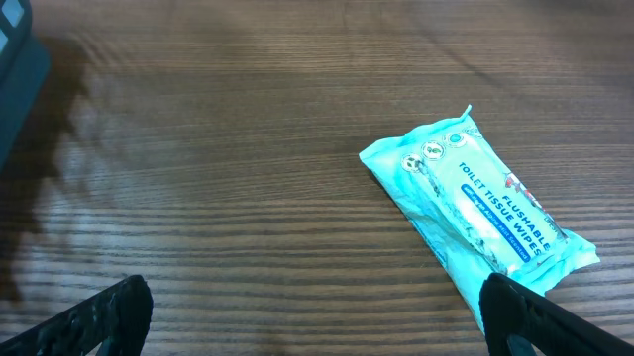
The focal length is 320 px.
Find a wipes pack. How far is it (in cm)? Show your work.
Pixel: (482, 222)
Edges: (427, 243), (518, 179)
Size in the image = sqrt((518 - 427)**2 + (243 - 179)**2) = 111 px
Actual size ~ 6.4 cm
Distance = focal length * actual size / size in the image = 320 * 6.4 / 111 = 18.5 cm
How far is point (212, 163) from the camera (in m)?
0.225
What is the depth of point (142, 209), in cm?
20.5
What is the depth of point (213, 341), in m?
0.172
